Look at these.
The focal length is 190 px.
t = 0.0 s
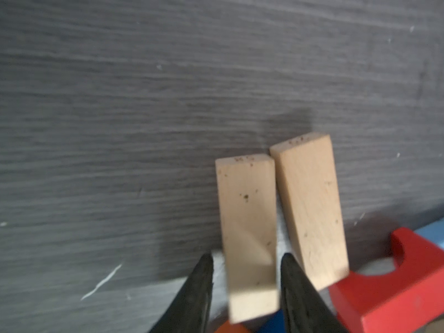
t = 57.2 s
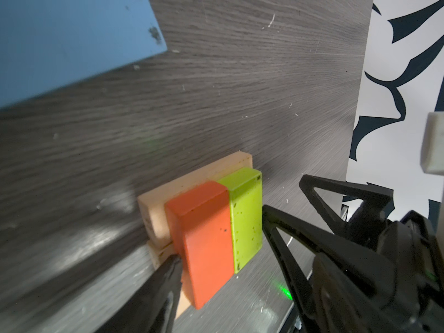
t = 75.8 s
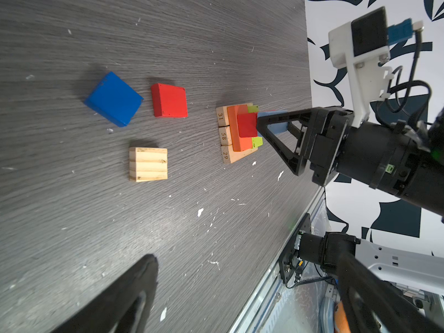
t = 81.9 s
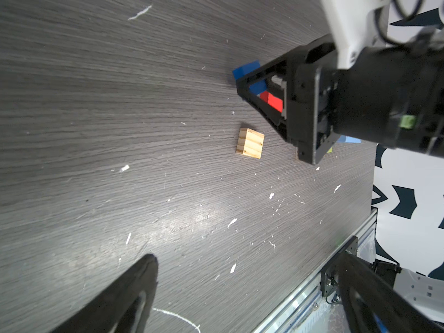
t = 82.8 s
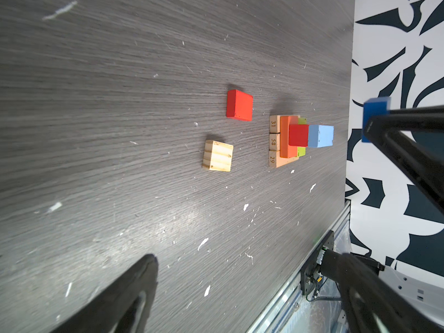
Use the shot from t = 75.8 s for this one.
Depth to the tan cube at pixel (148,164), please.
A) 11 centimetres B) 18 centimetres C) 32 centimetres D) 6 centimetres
B
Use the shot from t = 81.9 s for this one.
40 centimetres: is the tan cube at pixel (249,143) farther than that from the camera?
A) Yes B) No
B
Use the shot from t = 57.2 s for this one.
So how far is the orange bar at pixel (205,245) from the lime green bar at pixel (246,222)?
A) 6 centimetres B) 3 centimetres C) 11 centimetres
B
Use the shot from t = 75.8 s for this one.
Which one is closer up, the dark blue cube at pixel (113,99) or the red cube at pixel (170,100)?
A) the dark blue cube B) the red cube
A
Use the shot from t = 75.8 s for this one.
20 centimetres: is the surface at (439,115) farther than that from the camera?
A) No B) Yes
A
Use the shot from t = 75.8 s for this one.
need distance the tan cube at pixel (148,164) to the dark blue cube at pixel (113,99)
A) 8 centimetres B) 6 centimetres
B
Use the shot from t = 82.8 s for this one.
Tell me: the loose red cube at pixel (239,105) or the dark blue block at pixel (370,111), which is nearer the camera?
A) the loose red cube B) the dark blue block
B
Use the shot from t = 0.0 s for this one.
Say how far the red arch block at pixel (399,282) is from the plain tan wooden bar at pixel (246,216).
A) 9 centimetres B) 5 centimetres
A
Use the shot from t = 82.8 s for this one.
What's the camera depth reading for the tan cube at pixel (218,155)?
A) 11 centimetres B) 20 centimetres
B
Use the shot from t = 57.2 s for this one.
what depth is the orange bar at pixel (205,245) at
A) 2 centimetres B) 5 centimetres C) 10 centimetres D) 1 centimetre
C
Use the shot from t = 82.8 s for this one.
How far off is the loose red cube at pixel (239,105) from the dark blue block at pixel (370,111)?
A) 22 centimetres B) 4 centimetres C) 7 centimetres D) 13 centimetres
D
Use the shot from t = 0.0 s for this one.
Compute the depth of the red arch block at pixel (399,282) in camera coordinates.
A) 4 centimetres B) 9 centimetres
B
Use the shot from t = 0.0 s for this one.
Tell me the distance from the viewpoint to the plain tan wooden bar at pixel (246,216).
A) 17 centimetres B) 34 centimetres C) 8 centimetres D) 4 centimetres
C
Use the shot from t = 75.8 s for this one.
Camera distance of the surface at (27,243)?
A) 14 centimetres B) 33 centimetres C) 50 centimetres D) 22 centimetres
A
